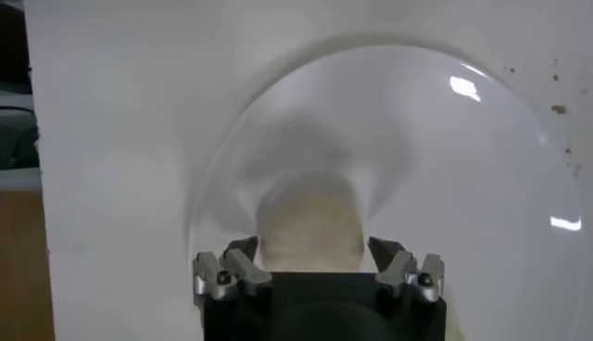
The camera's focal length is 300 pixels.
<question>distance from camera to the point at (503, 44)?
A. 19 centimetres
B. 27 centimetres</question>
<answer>B.</answer>
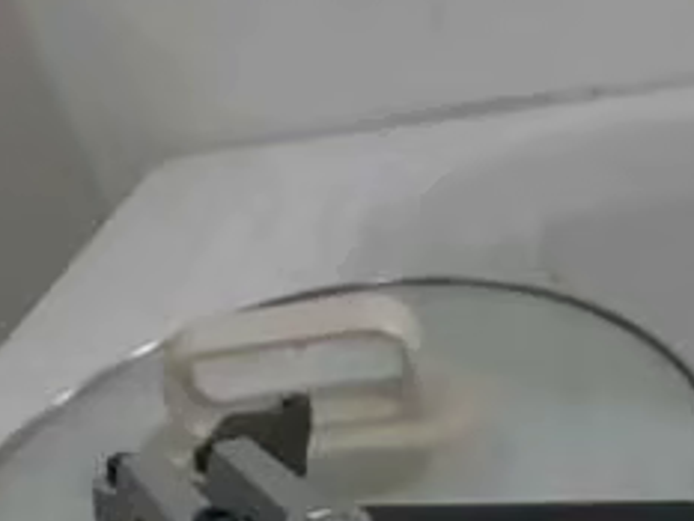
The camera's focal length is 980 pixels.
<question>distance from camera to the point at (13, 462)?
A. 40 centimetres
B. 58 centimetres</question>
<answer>A.</answer>
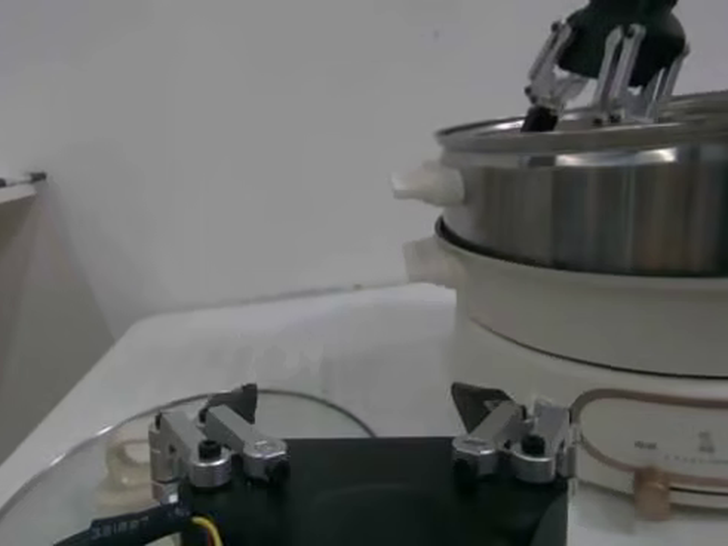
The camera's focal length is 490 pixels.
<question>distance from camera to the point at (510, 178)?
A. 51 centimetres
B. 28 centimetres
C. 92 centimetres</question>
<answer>B.</answer>
